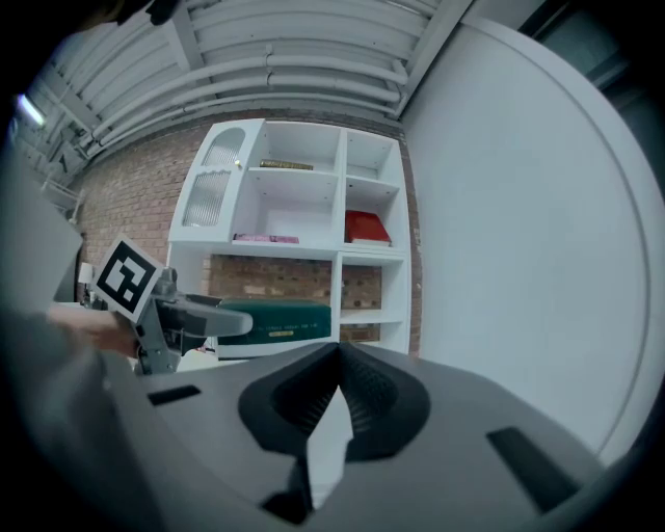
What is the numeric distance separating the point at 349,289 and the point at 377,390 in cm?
81.4

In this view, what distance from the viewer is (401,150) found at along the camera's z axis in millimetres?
1079

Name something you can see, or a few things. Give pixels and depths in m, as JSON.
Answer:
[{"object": "pack", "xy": [276, 320], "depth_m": 0.182}, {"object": "red book", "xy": [366, 227], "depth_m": 0.710}]

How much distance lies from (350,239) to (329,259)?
17.9 cm

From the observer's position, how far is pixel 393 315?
24.96 inches

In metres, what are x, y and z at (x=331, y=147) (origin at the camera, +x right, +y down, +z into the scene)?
(-0.028, -0.669, 0.759)

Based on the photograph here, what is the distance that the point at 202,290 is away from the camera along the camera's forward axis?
2.418 ft

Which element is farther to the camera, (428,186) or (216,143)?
(428,186)

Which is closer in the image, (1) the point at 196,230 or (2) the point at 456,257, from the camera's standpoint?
(1) the point at 196,230

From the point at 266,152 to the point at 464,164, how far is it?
1052 mm

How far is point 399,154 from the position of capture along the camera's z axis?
2.254 feet

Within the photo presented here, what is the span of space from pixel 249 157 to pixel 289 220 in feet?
1.174

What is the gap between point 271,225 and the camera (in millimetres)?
773

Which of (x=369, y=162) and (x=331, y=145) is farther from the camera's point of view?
(x=369, y=162)

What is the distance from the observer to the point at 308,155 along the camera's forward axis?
0.817 meters

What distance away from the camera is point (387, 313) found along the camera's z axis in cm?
73.1

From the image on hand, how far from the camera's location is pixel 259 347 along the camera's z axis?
169 mm

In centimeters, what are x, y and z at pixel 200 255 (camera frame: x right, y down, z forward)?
(-70.5, -5.5, 65.6)
